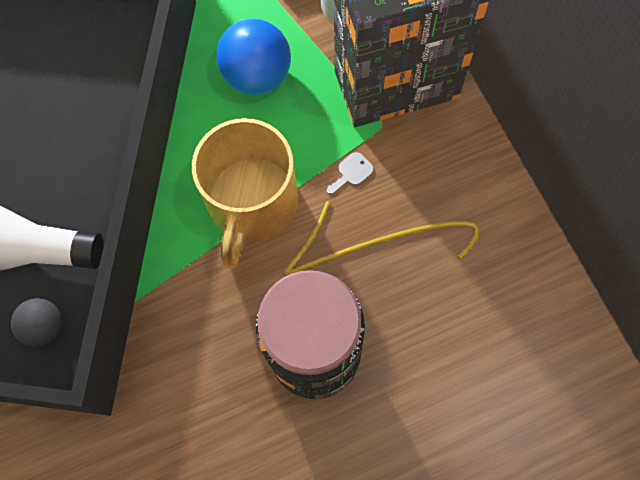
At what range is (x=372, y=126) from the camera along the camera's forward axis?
70.2 centimetres

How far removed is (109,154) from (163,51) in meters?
0.109

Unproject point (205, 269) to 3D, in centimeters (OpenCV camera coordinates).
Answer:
(-10.0, 2.6, 66.4)

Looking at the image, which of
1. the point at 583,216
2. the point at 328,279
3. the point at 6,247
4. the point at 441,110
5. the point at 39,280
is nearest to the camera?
the point at 328,279

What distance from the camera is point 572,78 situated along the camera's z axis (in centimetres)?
89.3

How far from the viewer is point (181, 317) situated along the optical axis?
651 millimetres

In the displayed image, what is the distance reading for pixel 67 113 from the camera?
0.711 m

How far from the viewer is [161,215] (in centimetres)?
68.0

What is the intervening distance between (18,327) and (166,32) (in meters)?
0.277

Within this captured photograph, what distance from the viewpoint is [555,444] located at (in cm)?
61.1

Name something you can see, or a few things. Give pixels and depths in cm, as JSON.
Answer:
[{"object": "key", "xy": [352, 171], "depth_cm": 68.6}, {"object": "jar", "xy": [311, 333], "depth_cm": 50.6}]

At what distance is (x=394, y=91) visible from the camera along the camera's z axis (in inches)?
25.89

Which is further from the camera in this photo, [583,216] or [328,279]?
[583,216]

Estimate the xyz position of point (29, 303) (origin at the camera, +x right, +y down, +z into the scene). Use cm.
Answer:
(-23.6, 5.2, 61.8)

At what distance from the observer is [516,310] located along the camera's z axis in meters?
0.646

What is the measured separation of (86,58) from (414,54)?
1.059 ft

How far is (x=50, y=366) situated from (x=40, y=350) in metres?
0.017

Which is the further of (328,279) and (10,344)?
(10,344)
